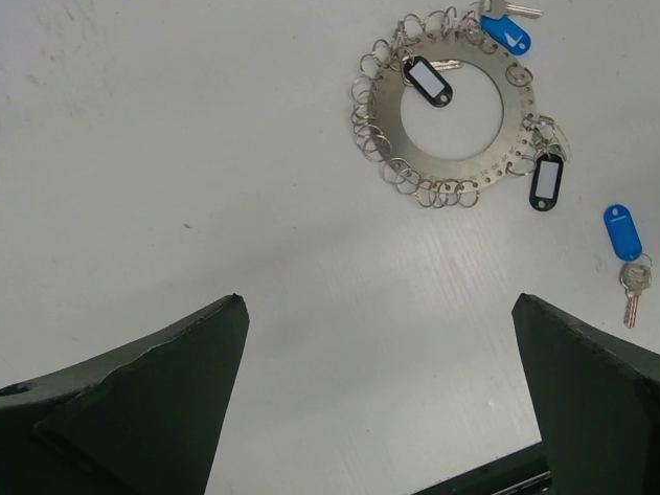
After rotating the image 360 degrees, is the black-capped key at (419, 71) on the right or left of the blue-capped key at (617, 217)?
left
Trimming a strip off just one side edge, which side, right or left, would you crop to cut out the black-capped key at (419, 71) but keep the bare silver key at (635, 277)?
left
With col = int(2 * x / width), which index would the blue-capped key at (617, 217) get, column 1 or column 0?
column 1
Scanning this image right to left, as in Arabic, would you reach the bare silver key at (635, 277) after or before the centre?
before
